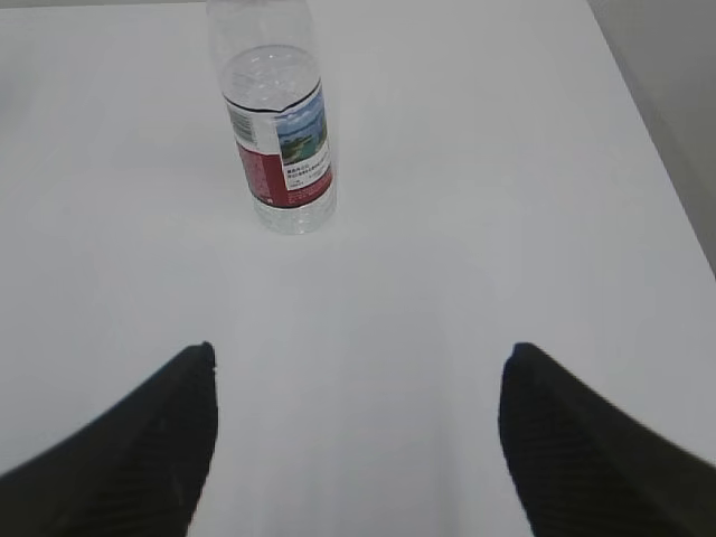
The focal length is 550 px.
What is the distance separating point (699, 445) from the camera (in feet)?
1.03

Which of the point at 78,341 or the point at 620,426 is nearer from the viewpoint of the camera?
the point at 620,426

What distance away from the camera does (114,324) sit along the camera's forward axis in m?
0.36

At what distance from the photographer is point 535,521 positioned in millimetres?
102

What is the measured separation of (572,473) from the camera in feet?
0.28

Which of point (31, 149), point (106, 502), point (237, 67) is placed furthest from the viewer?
point (31, 149)

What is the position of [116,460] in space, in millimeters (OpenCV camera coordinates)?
(-33, 29, 76)

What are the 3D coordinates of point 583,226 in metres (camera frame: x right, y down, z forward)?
(0.163, -0.016, 0.403)

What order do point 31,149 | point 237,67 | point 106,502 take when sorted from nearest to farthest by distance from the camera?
point 106,502 < point 237,67 < point 31,149

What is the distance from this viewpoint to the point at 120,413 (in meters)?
0.09

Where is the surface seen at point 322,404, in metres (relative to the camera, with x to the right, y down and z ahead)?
(-0.023, 0.094, 0.330)

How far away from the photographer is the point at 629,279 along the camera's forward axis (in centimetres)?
37.8

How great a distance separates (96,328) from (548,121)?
38.4 cm

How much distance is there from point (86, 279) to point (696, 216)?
2.892 feet

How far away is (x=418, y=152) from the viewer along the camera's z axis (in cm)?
44.8

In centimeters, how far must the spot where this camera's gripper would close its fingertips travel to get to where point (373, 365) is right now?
22.8

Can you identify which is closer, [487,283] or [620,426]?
[620,426]

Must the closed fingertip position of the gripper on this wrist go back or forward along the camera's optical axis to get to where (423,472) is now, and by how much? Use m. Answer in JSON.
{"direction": "forward", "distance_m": 0.186}

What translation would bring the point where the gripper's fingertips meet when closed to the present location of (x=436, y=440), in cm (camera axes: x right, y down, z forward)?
(4.5, 8.5, 19.6)

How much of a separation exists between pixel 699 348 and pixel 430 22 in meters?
0.38

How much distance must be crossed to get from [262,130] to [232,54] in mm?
44

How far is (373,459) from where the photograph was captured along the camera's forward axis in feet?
1.02

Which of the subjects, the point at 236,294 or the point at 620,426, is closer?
the point at 620,426

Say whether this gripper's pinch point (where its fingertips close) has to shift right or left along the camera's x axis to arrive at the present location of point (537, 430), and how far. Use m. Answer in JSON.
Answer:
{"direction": "right", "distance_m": 0.033}

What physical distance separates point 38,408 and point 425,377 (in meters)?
0.23

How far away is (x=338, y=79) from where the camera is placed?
501 millimetres

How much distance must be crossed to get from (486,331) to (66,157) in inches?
14.04
